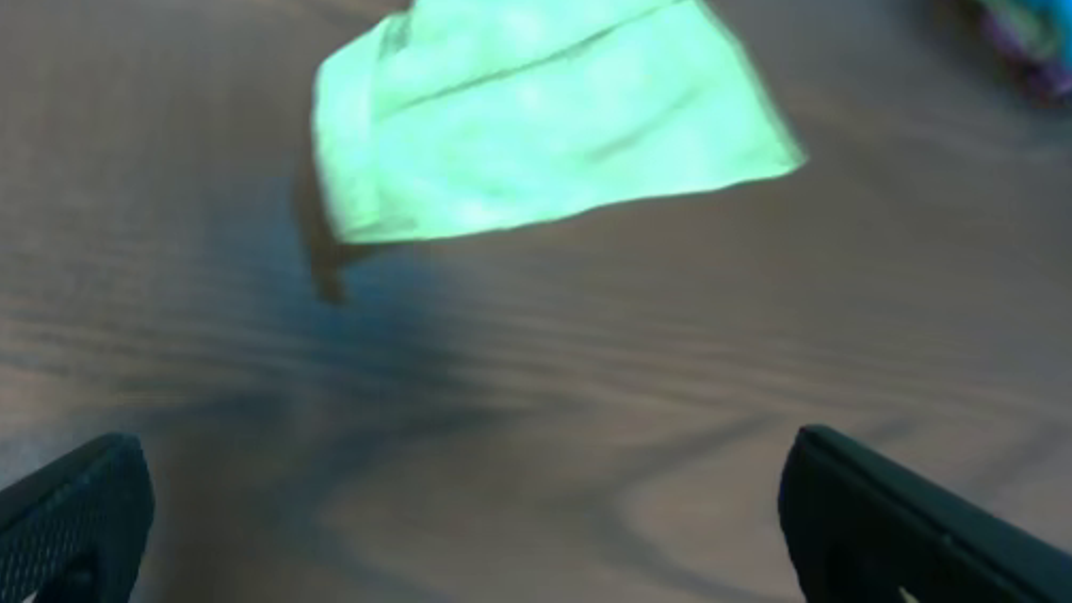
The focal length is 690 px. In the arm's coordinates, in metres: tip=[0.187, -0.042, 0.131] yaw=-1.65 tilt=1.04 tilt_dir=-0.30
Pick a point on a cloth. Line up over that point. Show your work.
Cloth: pixel (536, 101)
Going straight down, the gripper lands at: (281, 561)
Offset right in the image: about 0.097 m
Offset up in the image: about 0.209 m
Image right, in the arm's axes = (cos(yaw), sin(yaw)) = (cos(-1.65), sin(-1.65)) = (-0.079, -0.997)
Image up, in the arm's axes = (-sin(yaw), cos(yaw)) = (0.997, -0.079)
Move = offset right * image right + offset up * image up = 0.097 * (-0.079, -0.997) + 0.209 * (0.997, -0.079) = (0.201, -0.113) m
Target = tip + move = (0.187, -0.042) + (0.201, -0.113) = (0.388, -0.155) m
Distance to move = sqrt(0.201^2 + (-0.113)^2) = 0.231 m
Lined up to begin with (within 0.02 m)? 0.231 >= 0.02, so no
